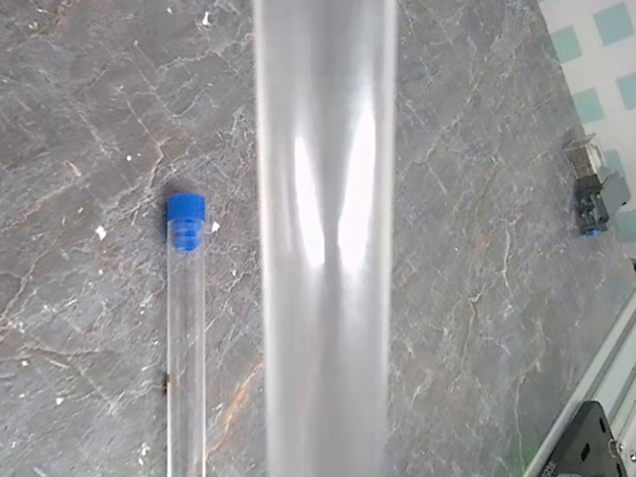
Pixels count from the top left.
Which is closer to the camera if you compare point x=6, y=397 and point x=461, y=252?
point x=6, y=397
Estimate depth: point x=533, y=344. (in inches)
18
How far into the scene is point x=63, y=259, counting from the camera? (in inches)
9
how far is point x=461, y=252 from point x=6, y=397 in real life
(in inches)
11
What is the Euclidean distance between point x=36, y=112 and point x=168, y=132? (in inches)
2
What's the spatial distance between point x=533, y=344 and point x=65, y=140? (in inches)
13
What distance separates point x=65, y=140 from the camera? (in inches)
10
How far is point x=36, y=112 from me, looking through this camera? (in inches)
9
